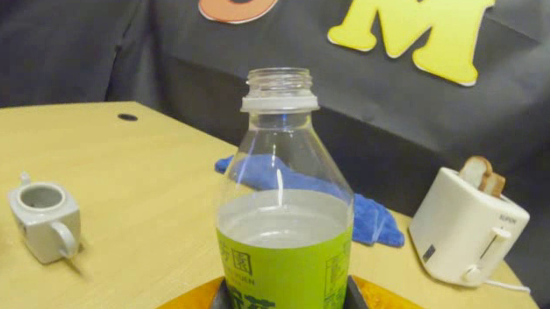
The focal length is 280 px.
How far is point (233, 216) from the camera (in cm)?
9.1
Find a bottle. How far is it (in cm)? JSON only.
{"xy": [284, 214], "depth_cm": 9.1}
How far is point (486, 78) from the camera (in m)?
0.458
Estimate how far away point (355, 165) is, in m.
0.589
